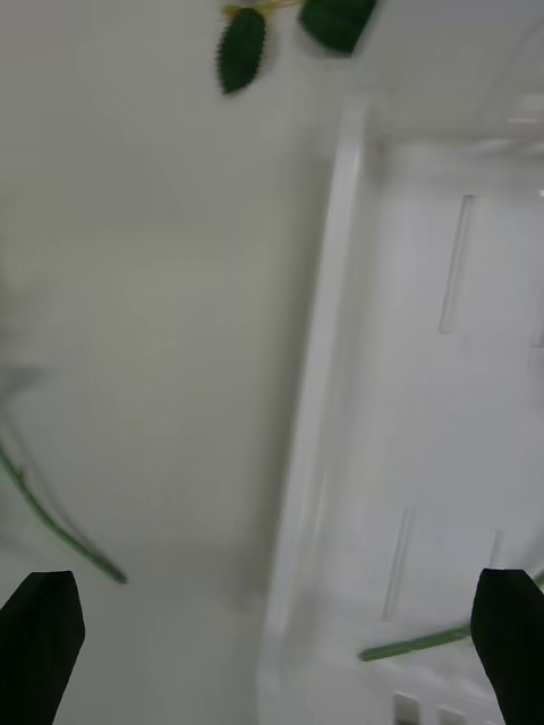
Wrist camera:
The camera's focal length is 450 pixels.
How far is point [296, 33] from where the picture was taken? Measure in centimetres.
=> Close to 25.4 cm.
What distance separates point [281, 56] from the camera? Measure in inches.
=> That's 10.1 in.
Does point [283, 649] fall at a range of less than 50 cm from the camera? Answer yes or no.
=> yes
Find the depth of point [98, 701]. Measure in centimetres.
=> Around 33.7 cm.
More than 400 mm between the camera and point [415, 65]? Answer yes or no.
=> no
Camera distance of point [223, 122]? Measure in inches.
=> Point [223, 122] sits about 10.6 in away.
